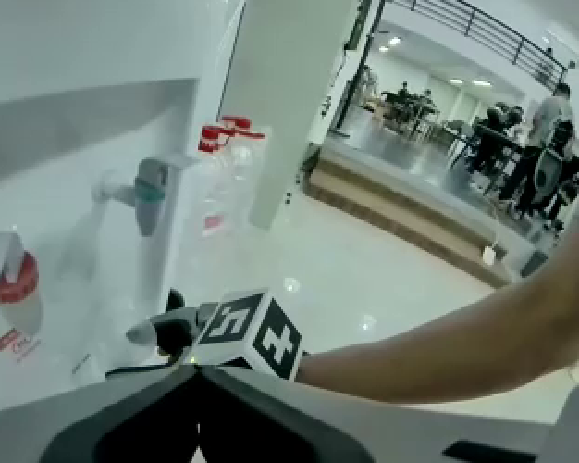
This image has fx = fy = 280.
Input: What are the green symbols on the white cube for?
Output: The cube's symbols are black and white, not green; they look like visual markers.
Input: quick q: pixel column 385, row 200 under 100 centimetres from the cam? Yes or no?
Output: No.
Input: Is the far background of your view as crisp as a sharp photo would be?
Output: No, the people and furniture in the background look soft and lack fine detail.
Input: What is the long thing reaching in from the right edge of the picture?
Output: It is a person's bare forearm.
